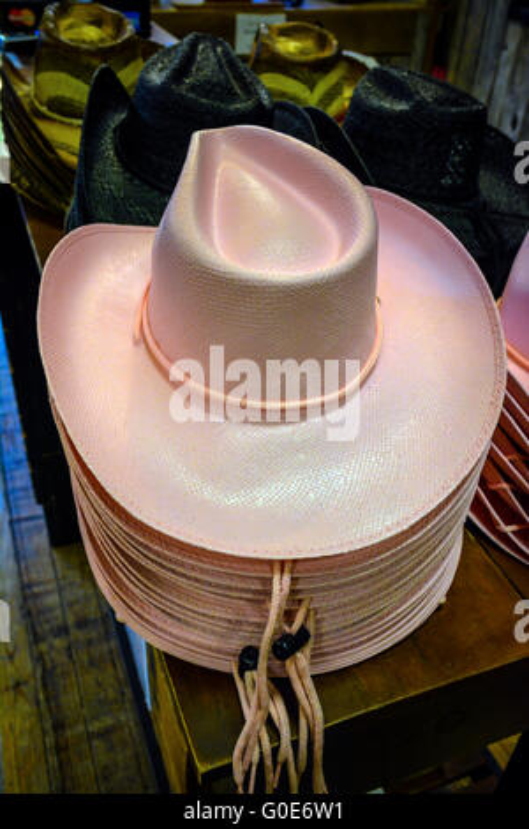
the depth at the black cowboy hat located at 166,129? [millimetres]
That's 993 millimeters.
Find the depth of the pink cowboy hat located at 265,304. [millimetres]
Roughly 697 millimeters from the viewpoint.
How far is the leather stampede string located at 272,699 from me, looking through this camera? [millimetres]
It's roughly 726 millimeters from the lens.
